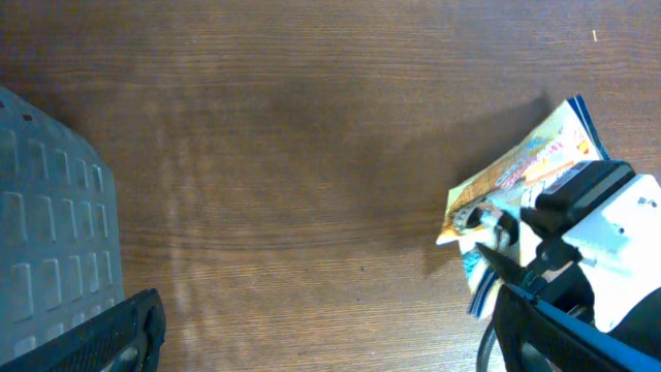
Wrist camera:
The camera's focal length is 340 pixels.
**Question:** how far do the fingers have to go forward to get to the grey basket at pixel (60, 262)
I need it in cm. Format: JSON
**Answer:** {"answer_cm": 9.9}

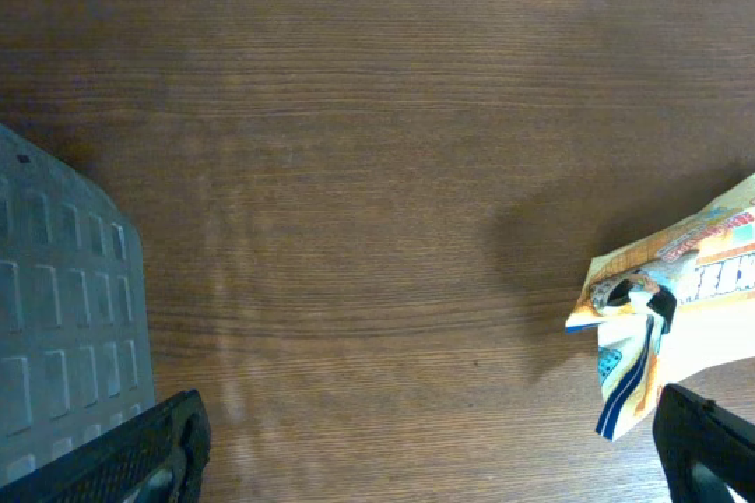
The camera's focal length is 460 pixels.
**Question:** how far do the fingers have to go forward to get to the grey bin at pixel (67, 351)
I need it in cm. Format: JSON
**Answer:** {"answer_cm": 10.0}

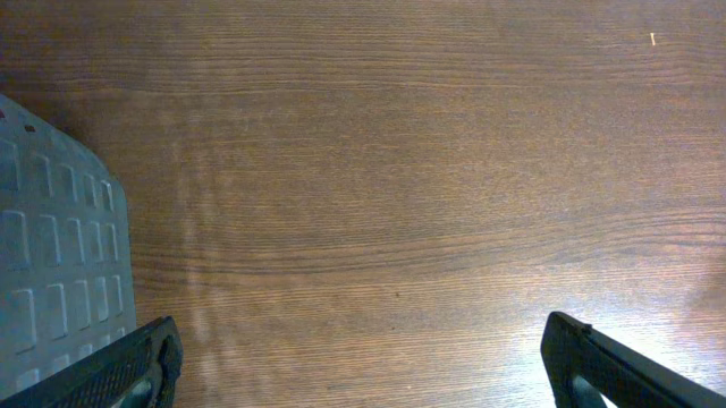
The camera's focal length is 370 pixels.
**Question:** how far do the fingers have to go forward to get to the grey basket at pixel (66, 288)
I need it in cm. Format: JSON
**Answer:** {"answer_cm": 9.9}

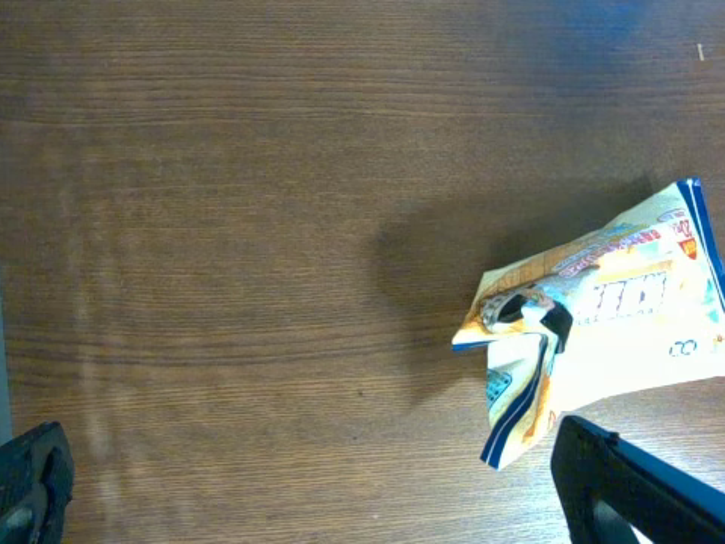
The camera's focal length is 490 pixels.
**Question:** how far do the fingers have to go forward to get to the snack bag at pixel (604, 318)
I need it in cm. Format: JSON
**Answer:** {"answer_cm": 18.3}

